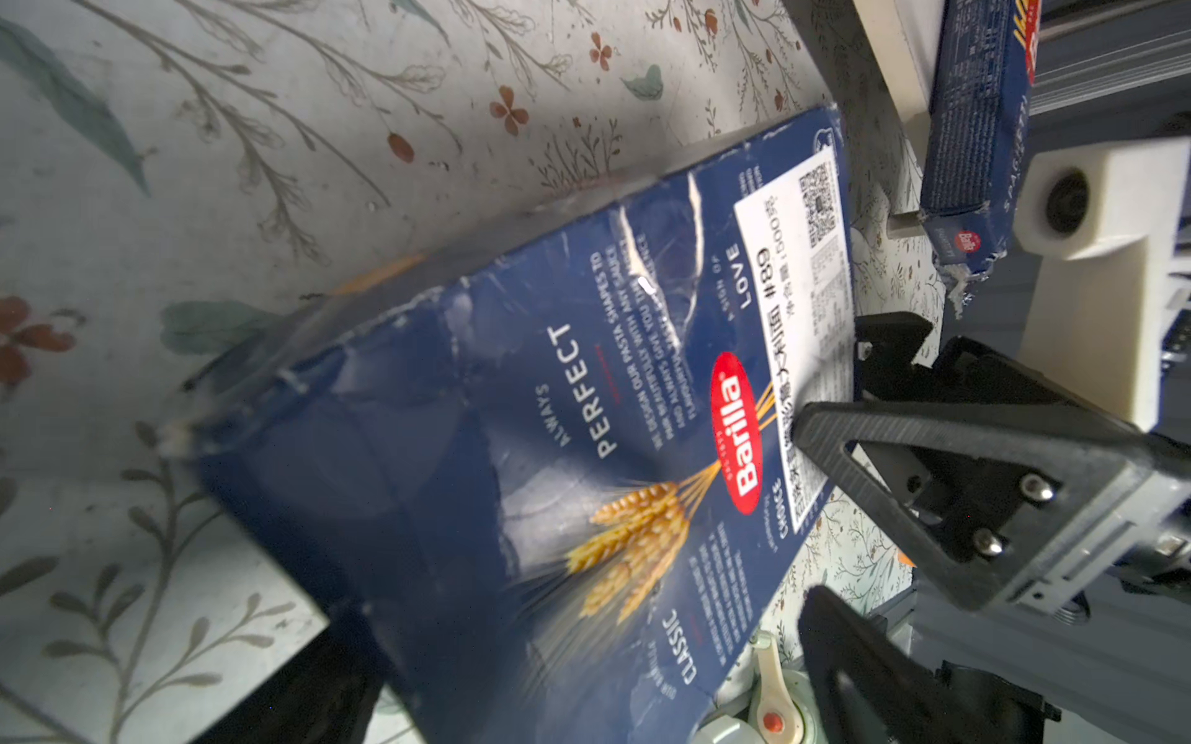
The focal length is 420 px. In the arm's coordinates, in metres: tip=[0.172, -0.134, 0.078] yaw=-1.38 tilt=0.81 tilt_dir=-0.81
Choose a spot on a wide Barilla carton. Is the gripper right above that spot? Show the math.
Wide Barilla carton: at (498, 445)
Spot straight below the gripper: (592, 614)
Offset right in the picture ≈ -0.025 m
Offset up in the picture ≈ 0.041 m
Picture right, in the arm's axes = (cos(yaw), sin(yaw)) = (cos(-1.38), sin(-1.38)) = (0.190, -0.982)
Picture up, in the arm's axes = (-sin(yaw), cos(yaw)) = (0.982, 0.190)
Move = offset right × picture right + offset up × picture up = -0.025 × (0.190, -0.982) + 0.041 × (0.982, 0.190) = (0.036, 0.032) m
Goal = tip + move = (0.172, -0.134) + (0.036, 0.032) = (0.208, -0.102) m
Length of the move = √(0.036² + 0.032²) = 0.048 m
Lined up (within 0.02 m)? 0.048 ≥ 0.02, so no
